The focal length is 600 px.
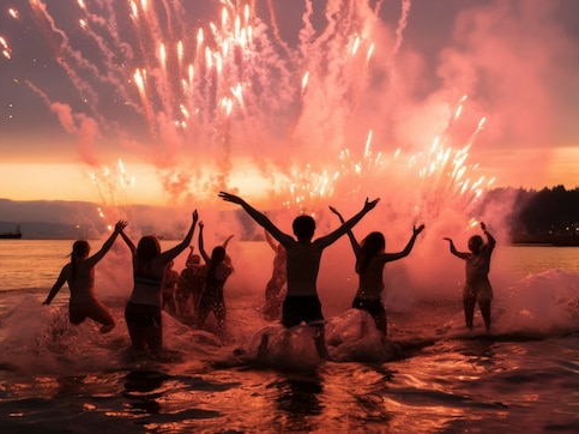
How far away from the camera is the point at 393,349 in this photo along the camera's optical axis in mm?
10646

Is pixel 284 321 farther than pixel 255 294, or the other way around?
pixel 255 294

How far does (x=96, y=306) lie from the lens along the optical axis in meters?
9.95

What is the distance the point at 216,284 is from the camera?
1305 cm

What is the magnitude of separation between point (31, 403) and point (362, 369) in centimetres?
466

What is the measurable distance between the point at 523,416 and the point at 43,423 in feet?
17.6

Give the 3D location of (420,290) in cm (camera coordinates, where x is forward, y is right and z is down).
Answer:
(2577, 565, 319)

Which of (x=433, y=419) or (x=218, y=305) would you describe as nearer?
(x=433, y=419)

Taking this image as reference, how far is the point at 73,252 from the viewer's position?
9.87 m

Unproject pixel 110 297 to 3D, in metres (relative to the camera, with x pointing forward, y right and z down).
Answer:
(24.38, -7.23, 3.28)

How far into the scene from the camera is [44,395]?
310 inches

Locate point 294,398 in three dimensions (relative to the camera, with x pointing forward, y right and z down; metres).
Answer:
(7.45, 0.06, 2.26)

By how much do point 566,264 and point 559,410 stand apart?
176ft

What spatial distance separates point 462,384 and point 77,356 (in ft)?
20.1

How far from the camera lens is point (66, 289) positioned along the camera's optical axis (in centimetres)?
3222

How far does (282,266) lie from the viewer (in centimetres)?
1649

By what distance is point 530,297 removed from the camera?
16.8 meters

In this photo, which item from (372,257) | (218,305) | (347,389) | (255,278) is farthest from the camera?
(255,278)

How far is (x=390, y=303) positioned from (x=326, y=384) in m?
12.8

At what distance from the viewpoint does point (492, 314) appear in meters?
15.6

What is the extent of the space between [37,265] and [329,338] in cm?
5382

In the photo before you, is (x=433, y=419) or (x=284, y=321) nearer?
(x=433, y=419)

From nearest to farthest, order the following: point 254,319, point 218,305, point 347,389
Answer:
point 347,389 < point 218,305 < point 254,319
